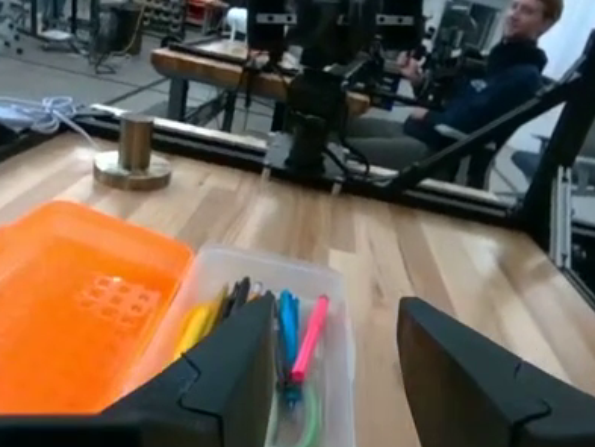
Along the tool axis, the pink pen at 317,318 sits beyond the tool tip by 26 cm.
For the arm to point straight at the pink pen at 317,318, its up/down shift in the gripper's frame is 14 cm down.
